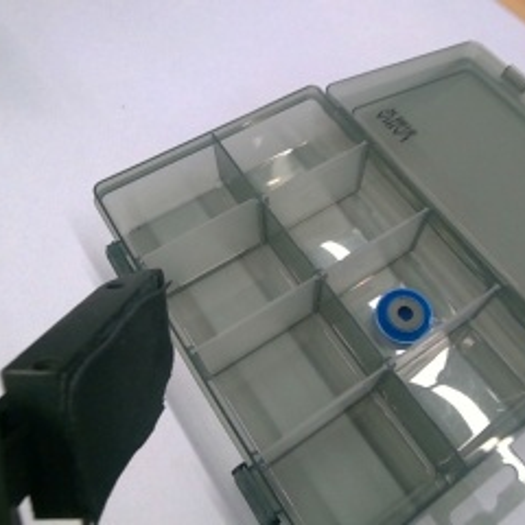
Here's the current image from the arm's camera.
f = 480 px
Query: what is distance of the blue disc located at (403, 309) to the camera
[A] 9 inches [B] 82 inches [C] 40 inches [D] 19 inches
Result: [A] 9 inches
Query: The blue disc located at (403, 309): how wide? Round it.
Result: 1 inch.
